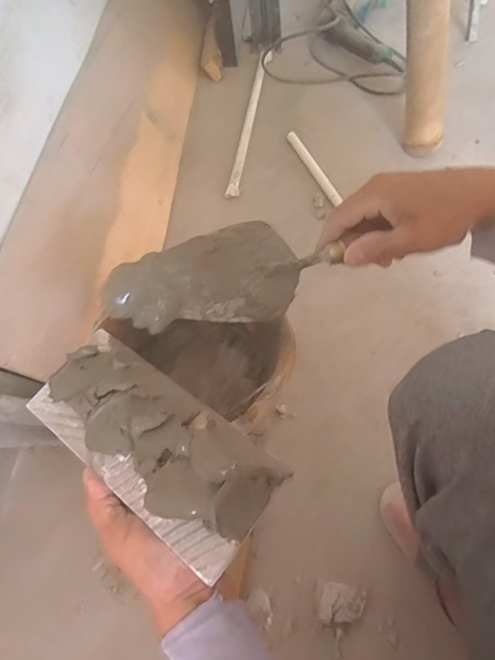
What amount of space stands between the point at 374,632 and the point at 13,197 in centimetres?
70.8

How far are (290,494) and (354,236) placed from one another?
38.3 cm

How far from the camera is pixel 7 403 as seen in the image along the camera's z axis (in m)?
0.473

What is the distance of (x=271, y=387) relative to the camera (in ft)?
1.563

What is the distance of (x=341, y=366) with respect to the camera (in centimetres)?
65.6

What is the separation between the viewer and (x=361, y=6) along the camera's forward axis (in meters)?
0.998

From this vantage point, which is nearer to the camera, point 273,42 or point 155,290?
point 155,290

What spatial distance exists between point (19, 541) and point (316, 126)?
898 millimetres

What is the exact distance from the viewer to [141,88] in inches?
32.18

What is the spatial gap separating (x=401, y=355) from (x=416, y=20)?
0.549 metres

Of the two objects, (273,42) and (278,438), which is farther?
(273,42)

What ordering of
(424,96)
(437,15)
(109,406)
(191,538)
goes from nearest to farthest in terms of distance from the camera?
(191,538), (109,406), (437,15), (424,96)

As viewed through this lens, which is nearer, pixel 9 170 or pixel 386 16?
pixel 9 170

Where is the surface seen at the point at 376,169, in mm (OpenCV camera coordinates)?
(264, -328, 851)

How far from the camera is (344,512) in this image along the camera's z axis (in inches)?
22.45

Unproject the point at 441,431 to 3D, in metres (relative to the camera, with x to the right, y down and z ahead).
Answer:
(0.109, 0.057, 0.234)

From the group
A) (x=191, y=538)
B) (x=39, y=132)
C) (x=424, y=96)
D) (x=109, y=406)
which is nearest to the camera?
(x=191, y=538)

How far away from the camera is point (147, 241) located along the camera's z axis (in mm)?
727

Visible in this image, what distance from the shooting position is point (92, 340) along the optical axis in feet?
1.282

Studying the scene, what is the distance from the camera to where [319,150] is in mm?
861

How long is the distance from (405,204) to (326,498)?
417mm

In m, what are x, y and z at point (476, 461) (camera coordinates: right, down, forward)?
(0.122, 0.070, 0.221)

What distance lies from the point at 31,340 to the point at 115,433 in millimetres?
279
